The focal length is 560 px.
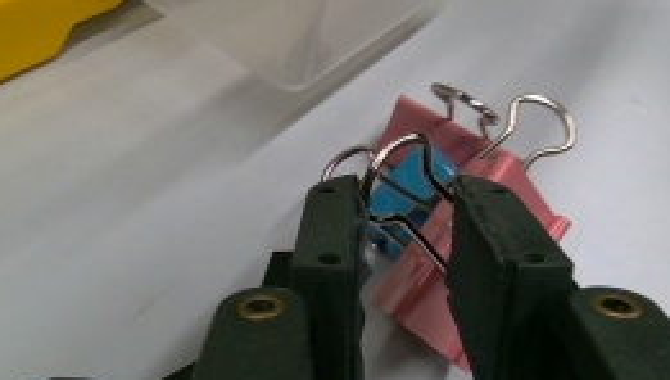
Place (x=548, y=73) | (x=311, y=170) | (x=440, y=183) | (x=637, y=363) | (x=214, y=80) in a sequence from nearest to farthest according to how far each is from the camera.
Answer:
(x=637, y=363) → (x=440, y=183) → (x=311, y=170) → (x=214, y=80) → (x=548, y=73)

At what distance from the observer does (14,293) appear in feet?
0.39

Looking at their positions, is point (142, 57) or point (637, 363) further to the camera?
point (142, 57)

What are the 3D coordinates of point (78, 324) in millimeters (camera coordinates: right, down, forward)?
(-53, 28, 117)

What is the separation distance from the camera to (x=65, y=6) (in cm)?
17.1

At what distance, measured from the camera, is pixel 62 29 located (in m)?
0.17

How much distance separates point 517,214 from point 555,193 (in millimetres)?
92

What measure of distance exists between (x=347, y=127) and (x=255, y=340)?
0.385ft

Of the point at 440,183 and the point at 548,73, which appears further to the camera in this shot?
the point at 548,73

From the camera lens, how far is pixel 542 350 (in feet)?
0.25

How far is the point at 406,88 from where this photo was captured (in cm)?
19.6

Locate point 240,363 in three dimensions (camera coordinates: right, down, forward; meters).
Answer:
(-0.011, 0.020, 0.062)

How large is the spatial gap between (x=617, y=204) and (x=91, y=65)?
0.565 feet

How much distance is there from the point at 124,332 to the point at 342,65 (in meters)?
0.12

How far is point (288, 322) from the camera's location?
0.226 ft

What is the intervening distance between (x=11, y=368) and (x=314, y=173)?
0.09 m

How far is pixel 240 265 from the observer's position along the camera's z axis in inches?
5.26

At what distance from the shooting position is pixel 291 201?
0.15 m

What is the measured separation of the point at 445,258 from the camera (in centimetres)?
10.9

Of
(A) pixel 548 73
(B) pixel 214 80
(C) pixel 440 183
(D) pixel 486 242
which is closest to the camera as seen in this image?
(D) pixel 486 242

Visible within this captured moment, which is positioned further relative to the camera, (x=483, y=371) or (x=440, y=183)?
(x=440, y=183)

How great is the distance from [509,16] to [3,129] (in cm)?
20.1

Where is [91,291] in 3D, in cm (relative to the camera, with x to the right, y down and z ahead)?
(-5.3, 2.2, 12.3)
